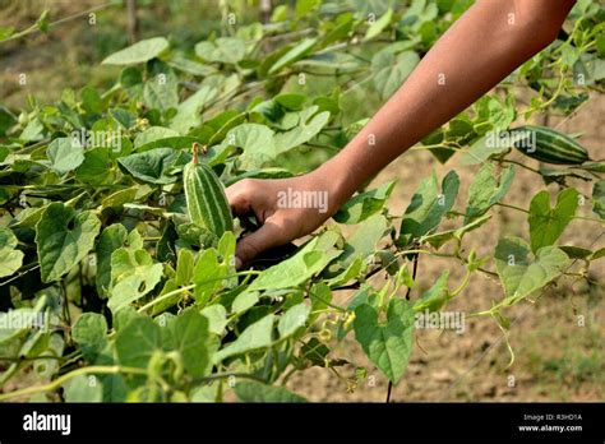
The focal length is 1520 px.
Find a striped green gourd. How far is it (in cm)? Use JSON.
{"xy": [206, 197], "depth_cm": 148.2}
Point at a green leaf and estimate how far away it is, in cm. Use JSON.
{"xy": [294, 269], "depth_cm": 136.8}
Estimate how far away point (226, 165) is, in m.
1.666
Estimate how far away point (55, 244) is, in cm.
151.8
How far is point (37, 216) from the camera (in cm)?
154.1
